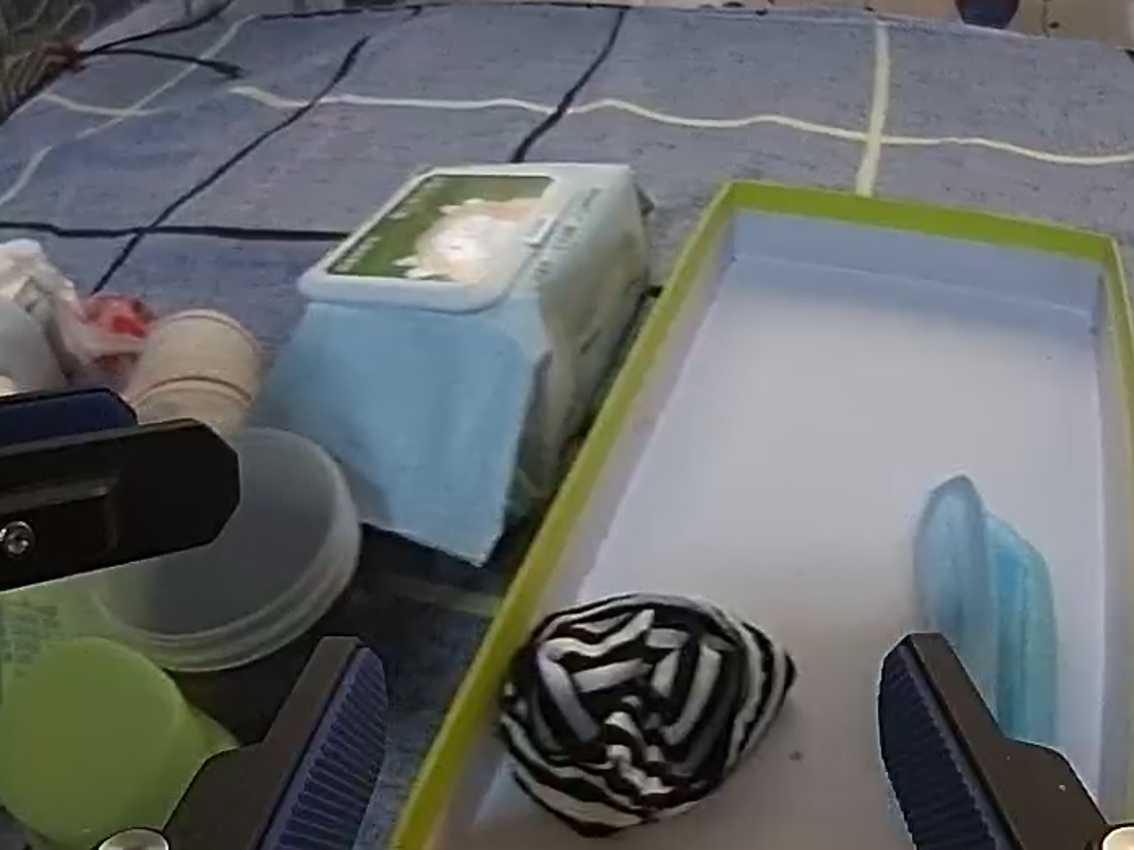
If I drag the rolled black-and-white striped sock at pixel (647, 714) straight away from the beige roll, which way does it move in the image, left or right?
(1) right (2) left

(1) right

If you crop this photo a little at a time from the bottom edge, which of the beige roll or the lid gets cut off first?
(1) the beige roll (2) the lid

(2) the lid

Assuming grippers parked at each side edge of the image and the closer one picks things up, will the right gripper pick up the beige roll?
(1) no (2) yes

(1) no

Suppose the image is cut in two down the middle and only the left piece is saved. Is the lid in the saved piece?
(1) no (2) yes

(2) yes

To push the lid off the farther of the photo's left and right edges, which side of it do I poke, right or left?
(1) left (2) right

(1) left

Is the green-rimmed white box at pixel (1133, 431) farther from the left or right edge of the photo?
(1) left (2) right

(1) left

